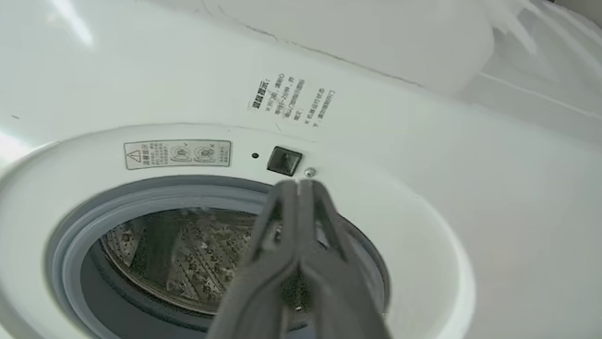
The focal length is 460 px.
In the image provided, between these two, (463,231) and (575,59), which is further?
(575,59)

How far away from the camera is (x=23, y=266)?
429 millimetres

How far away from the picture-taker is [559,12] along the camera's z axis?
28.70 inches

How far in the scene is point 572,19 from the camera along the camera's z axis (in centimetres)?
71.0

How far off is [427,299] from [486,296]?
0.06 meters

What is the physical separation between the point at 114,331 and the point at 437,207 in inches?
15.19

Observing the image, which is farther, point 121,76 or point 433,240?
point 433,240

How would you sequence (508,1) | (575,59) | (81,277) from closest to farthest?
1. (81,277)
2. (575,59)
3. (508,1)

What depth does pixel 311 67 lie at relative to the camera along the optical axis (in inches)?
10.79

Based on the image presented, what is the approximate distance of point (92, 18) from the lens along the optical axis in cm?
25.4

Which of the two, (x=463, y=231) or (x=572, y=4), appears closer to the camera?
(x=463, y=231)

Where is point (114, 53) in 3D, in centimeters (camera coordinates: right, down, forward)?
(-11.1, -6.9, 26.7)

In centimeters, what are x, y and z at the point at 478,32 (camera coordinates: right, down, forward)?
(16.8, -13.0, 43.3)

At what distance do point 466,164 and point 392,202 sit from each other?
0.07 meters

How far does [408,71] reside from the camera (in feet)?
0.96

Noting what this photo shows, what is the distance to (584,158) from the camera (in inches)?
12.61

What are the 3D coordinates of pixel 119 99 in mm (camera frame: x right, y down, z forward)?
(-116, -45, 287)

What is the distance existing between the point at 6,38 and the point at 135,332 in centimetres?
38.9

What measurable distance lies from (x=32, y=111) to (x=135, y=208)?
0.364 ft

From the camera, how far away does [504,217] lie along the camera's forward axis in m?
0.35

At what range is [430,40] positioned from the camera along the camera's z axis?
36.4 cm

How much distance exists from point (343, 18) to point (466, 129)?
0.12m

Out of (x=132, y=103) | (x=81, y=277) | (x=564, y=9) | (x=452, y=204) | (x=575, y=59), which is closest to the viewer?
(x=132, y=103)
